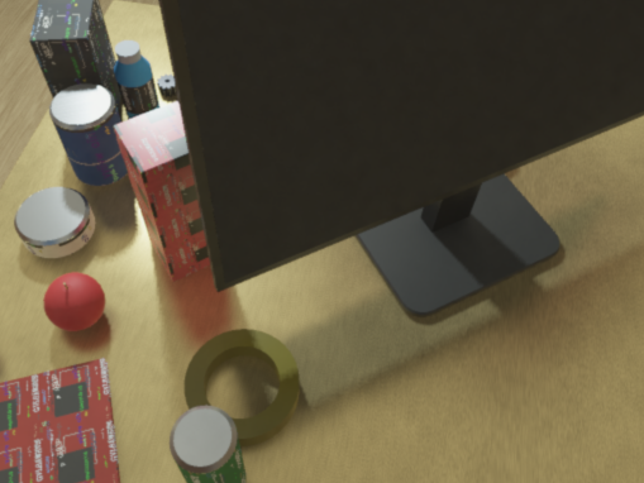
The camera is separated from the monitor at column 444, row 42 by 49.3cm.
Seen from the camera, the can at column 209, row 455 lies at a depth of 49.5cm.
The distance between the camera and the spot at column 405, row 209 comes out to 67.3cm.
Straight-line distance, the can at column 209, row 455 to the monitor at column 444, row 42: 36.6cm.
